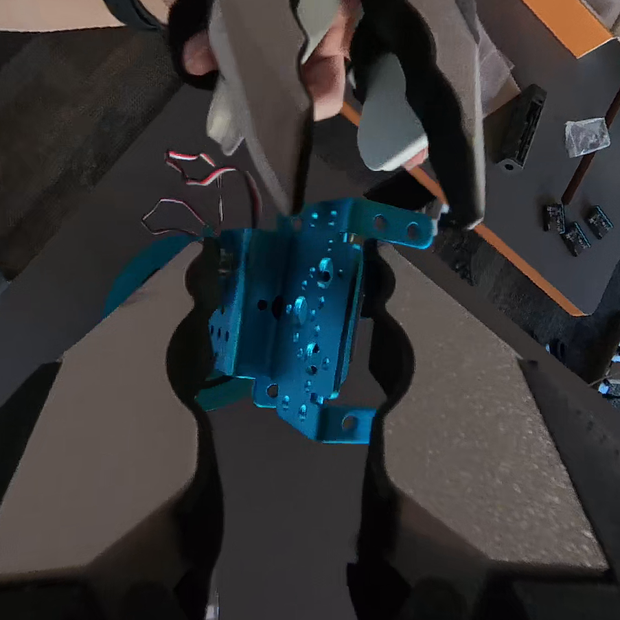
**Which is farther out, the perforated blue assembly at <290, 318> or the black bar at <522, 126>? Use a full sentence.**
In this photo, of the perforated blue assembly at <290, 318> and the black bar at <522, 126>, the more distant one is the black bar.

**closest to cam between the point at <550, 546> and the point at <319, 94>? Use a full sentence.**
When the point at <550, 546> and the point at <319, 94> are compared by distance to the camera, the closer is the point at <550, 546>.

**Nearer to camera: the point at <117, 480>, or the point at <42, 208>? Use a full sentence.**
In the depth comparison of the point at <117, 480> and the point at <42, 208>, the closer one is the point at <117, 480>.

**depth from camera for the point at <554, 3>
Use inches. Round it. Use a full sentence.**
The estimated depth of the point at <554, 3> from the camera is 41 inches.

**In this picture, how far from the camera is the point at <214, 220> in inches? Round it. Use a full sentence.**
The depth of the point at <214, 220> is 18 inches.

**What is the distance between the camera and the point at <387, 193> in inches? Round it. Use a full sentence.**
From the viewpoint of this photo, the point at <387, 193> is 49 inches away.

